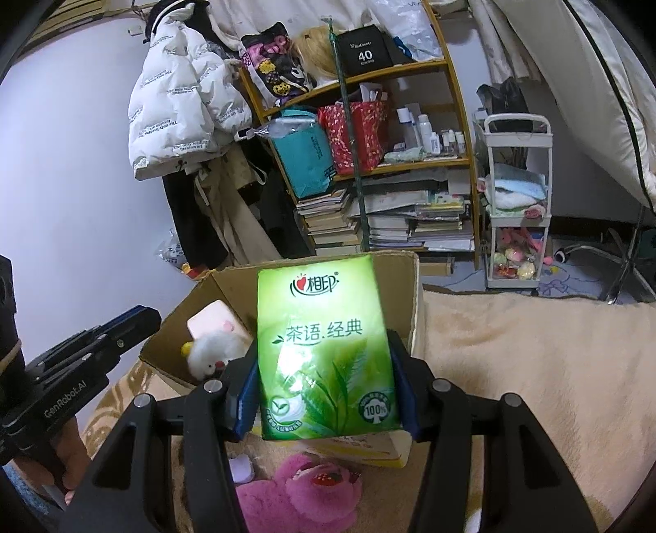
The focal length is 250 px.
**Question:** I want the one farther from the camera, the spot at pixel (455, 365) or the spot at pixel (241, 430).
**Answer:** spot at pixel (455, 365)

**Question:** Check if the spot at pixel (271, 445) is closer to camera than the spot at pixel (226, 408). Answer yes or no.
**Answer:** No.

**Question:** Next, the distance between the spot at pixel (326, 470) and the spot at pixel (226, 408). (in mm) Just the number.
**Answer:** 123

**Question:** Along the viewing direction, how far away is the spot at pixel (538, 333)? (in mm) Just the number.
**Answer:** 193

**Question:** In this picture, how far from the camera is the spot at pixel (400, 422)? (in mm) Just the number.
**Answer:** 78

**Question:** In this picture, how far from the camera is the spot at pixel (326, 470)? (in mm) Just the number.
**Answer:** 138

